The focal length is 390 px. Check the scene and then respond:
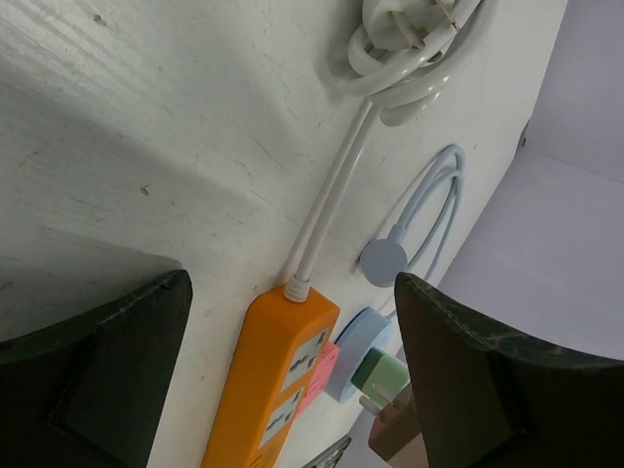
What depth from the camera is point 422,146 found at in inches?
11.97

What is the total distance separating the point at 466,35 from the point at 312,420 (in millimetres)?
435

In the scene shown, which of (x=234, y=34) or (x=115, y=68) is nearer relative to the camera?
(x=115, y=68)

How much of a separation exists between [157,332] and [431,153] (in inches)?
10.88

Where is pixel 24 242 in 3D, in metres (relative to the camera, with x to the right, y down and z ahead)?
(-0.073, 0.002, 0.096)

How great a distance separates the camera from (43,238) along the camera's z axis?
0.10 meters

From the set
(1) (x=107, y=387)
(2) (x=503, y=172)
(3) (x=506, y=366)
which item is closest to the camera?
(3) (x=506, y=366)

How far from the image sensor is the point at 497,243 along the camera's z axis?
2.719ft

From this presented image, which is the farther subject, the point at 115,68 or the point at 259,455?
the point at 259,455

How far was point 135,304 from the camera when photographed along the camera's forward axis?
4.10 inches

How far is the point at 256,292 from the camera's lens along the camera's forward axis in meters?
0.20

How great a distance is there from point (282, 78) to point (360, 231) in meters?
0.16

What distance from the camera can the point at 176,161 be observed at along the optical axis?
0.12m

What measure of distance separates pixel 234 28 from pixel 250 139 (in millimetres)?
39

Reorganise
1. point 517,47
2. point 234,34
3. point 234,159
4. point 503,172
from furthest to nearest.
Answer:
point 503,172 > point 517,47 > point 234,159 > point 234,34

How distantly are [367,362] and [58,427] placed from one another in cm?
33.1

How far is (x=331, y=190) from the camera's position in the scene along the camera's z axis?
21.6 centimetres

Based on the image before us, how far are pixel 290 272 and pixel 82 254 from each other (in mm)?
127

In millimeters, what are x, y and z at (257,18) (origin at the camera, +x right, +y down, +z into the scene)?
(-17, -68, 121)

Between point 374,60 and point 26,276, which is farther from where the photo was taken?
point 374,60

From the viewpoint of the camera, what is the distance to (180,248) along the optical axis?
142mm

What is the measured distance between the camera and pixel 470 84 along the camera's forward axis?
32.8 cm

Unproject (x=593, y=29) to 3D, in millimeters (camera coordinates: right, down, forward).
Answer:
(375, -273, 523)
